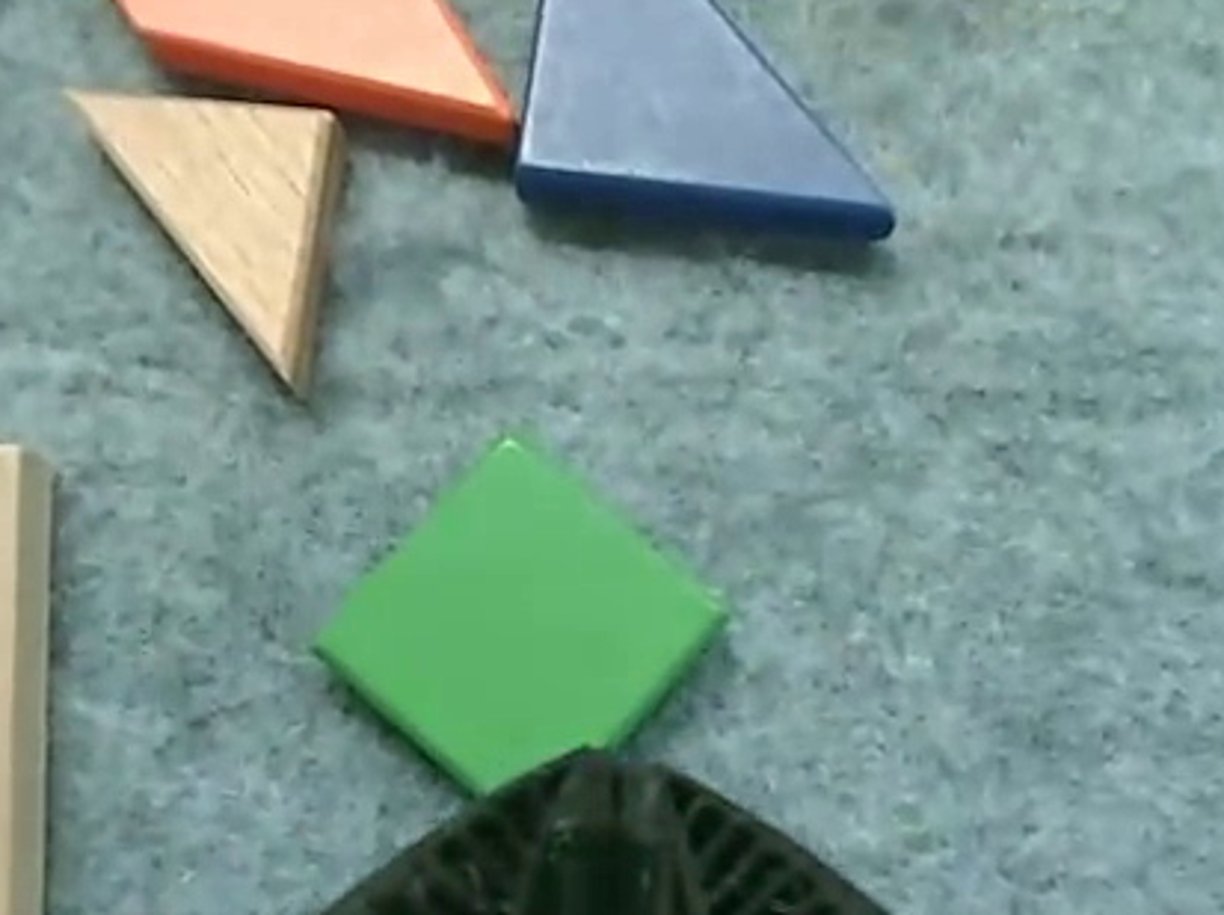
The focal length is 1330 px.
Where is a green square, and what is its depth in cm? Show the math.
Location: (529, 626)
Edge pixels: (418, 745), (619, 516)
Size in pixels = sqrt((619 - 418)^2 + (745 - 516)^2) = 305 px
Physical size ≈ 3.5 cm
Depth = focal length * physical size / size in pixels = 1330 * 3.5 / 305 = 15.3 cm
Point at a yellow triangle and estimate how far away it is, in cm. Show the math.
Location: (238, 179)
Edge pixels: (179, 248), (337, 124)
Size in pixels = sqrt((337 - 179)^2 + (248 - 124)^2) = 201 px
Physical size ≈ 2.5 cm
Depth = focal length * physical size / size in pixels = 1330 * 2.5 / 201 = 16.5 cm
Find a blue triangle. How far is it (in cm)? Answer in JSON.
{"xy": [659, 114], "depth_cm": 16.8}
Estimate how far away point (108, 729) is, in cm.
16.4
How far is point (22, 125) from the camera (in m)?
0.175
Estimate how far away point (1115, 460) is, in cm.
17.3
